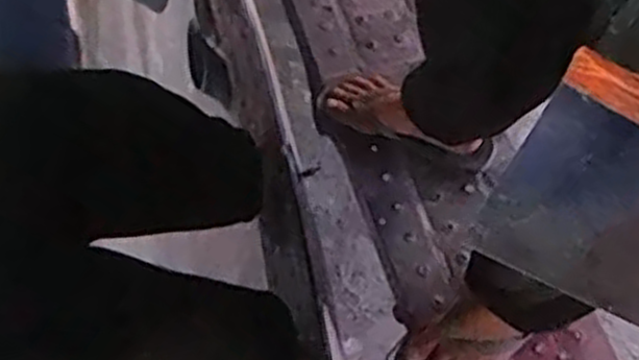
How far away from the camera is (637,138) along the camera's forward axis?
13.70 inches

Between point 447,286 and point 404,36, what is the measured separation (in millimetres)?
422

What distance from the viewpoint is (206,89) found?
1.09 metres

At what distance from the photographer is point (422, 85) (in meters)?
1.12

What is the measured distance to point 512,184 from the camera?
33.4 centimetres

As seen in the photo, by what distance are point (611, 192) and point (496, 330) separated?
756mm

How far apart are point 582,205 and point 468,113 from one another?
79.0 cm

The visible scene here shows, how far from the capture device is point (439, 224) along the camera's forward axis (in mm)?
1165

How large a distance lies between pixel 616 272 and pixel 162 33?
0.83 metres

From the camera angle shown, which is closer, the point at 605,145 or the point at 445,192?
the point at 605,145

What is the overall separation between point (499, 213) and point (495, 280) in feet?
2.20

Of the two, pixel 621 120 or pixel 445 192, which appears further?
pixel 445 192

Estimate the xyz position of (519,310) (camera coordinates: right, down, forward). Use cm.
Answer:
(23.8, 15.4, 97.4)

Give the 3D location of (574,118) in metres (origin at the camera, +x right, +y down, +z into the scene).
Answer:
(0.109, -0.026, 0.346)

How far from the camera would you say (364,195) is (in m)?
1.17

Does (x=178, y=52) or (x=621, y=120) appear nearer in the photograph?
(x=621, y=120)

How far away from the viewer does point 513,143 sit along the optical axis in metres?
1.19

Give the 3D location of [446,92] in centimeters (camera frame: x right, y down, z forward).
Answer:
(17.1, -11.7, 110.8)

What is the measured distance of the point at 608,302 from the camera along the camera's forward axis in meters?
0.33

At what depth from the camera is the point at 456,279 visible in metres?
1.15

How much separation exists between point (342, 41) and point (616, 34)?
78.3 centimetres
